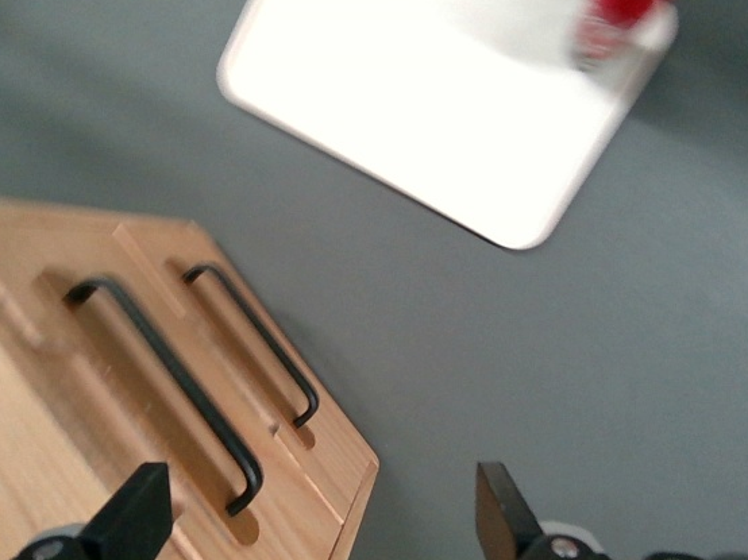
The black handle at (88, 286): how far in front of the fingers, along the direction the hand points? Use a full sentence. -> The remaining forward travel before the fingers are even with the black handle at (88, 286) is 16.7 centimetres.
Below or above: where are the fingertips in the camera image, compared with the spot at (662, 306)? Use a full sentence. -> In the camera image, the fingertips are below the spot at (662, 306).
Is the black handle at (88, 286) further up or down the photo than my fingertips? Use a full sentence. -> The black handle at (88, 286) is further up in the photo.
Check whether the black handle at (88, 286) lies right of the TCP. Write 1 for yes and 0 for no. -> 0
